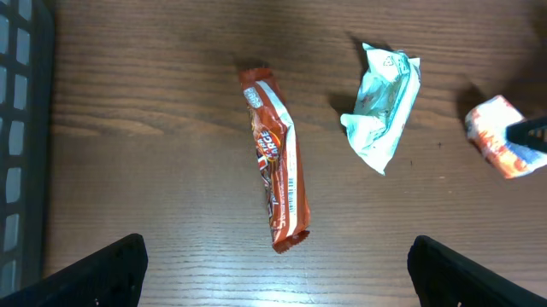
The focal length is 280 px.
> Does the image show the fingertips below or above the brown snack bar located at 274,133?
Below.
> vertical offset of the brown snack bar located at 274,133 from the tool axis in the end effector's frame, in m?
Down: 0.023 m.
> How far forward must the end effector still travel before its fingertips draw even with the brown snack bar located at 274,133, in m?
~0.167 m.
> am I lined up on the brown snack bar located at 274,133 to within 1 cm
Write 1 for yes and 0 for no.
0
